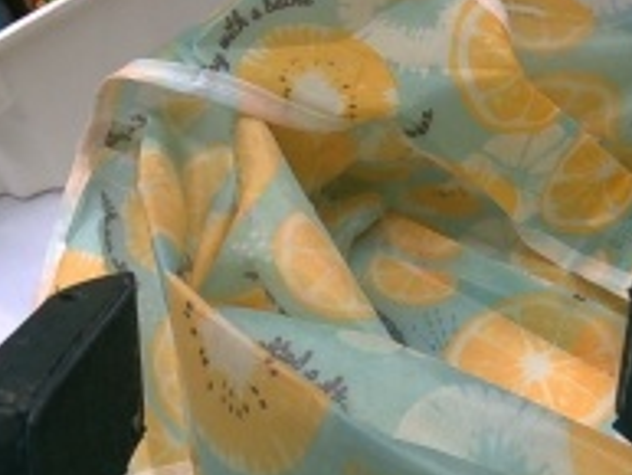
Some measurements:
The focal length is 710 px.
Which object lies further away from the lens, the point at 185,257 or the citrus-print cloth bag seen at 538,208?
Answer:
The citrus-print cloth bag seen at 538,208
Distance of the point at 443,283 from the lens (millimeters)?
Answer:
Approx. 242 millimeters
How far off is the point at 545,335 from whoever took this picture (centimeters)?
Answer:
Approx. 22.6 centimeters
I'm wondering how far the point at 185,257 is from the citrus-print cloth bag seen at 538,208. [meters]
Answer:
Approx. 0.117 meters
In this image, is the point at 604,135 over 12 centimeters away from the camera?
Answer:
Yes
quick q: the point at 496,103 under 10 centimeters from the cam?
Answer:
No
